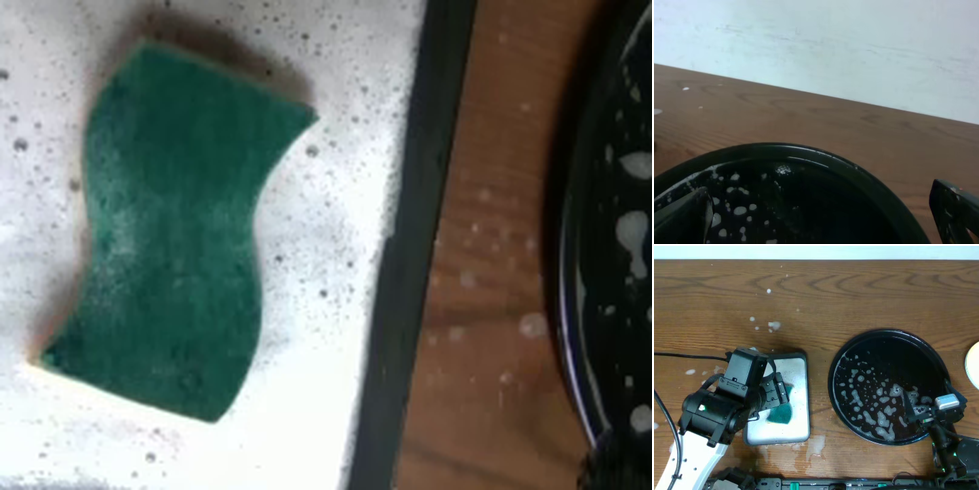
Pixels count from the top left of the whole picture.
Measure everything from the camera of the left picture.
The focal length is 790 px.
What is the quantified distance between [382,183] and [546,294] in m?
0.092

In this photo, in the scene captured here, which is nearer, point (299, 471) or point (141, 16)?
point (141, 16)

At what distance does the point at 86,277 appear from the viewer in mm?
255

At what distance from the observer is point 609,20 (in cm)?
32.8

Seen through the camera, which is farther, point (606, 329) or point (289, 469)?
point (606, 329)

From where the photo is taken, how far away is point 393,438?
12.11 inches

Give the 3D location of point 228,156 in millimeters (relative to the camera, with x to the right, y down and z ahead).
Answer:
(-33, -30, 260)

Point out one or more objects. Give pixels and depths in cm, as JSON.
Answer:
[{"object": "small white dark-rimmed tray", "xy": [442, 117], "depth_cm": 29.7}, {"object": "green sponge", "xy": [178, 228], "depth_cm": 25.8}]

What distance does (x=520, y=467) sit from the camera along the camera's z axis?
34.1 cm

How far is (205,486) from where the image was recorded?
0.291 metres

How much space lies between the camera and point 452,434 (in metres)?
0.330

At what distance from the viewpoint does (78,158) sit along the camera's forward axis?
0.855 ft

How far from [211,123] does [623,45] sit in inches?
6.85

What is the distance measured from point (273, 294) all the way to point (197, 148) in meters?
0.063

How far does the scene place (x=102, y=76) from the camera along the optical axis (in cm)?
26.0

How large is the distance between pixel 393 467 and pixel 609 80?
174mm

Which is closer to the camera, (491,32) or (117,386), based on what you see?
(117,386)

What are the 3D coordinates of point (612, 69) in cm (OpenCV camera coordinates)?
(11.4, -7.1, 31.9)
